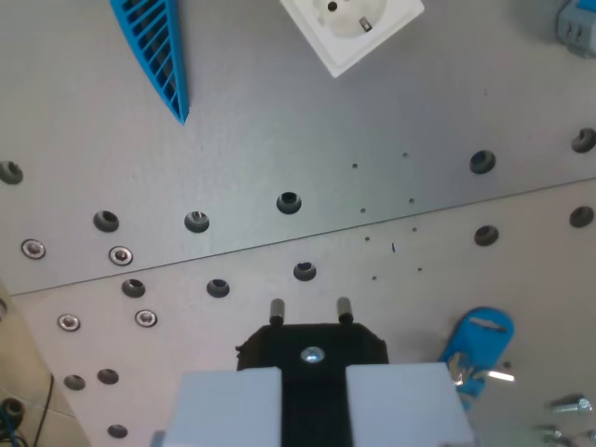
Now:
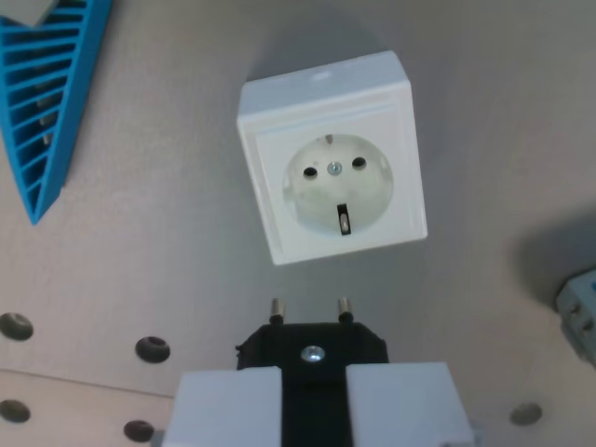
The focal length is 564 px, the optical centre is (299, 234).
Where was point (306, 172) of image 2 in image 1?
[330, 7]
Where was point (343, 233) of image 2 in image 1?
[366, 30]
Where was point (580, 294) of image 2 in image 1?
[569, 16]
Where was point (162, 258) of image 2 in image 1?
[267, 129]
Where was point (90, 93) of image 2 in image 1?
[180, 31]
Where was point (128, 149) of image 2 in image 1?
[216, 59]
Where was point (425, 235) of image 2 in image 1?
[422, 8]
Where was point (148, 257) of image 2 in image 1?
[258, 132]
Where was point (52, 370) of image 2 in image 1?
[230, 244]
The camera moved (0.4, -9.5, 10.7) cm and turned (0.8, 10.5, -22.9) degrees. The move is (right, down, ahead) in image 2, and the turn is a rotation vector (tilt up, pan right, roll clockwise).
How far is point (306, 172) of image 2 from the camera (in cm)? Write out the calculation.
In image 1: (330, 7)
Lens distortion: small
Without the rotation = (330, 7) rotated by (-0.8, -10.5, 22.9) degrees = (313, 27)
Disparity in y = 27 − 172 = -145 px
Pixels from centre = 27 − 234 = -207 px
Depth = (focal length × move down − pixels from centre × move ahead) ÷ disparity = (564 × (-9.5) − (-207) × 10.7) ÷ (-145) = (-5358 − (-2214.9)) ÷ (-145) = -3143.1 ÷ (-145) = 21.7 cm
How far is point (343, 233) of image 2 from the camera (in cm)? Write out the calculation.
In image 1: (366, 30)
Lens distortion: small
Without the rotation = (366, 30) rotated by (-0.8, -10.5, 22.9) degrees = (336, 63)
Disparity in y = 63 − 233 = -170 px
Pixels from centre = 63 − 234 = -171 px
Depth = (focal length × move down − pixels from centre × move ahead) ÷ disparity = (564 × (-9.5) − (-171) × 10.7) ÷ (-170) = (-5358 − (-1829.7)) ÷ (-170) = -3528.3 ÷ (-170) = 20.8 cm
